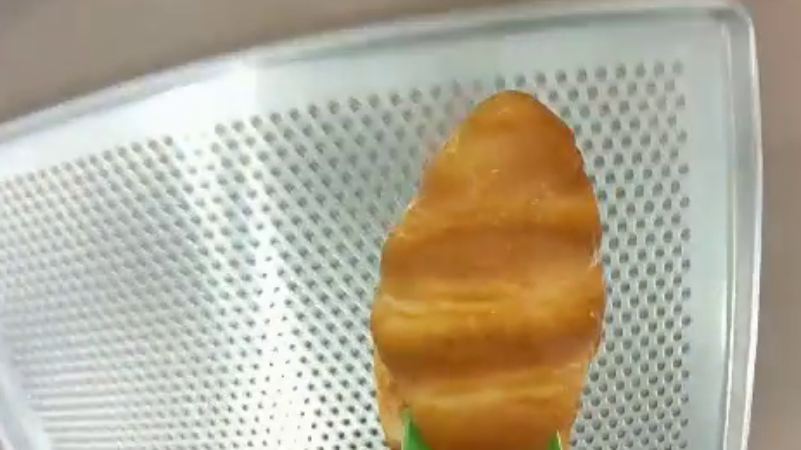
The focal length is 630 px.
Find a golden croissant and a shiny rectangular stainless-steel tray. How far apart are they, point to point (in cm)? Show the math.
Golden croissant: pixel (487, 314), depth ~ 11.8 cm
Shiny rectangular stainless-steel tray: pixel (153, 251), depth ~ 25.2 cm
Gap in the image plane ~ 14.7 cm
Depth gap = 25.2 - 11.8 = 13.4 cm
Total distance = sqrt(gap in the image plane**2 + depth gap**2) = sqrt(14.7**2 + 13.4**2) = 19.9 cm
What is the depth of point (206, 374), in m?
0.274
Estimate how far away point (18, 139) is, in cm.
23.0
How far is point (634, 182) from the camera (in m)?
0.252
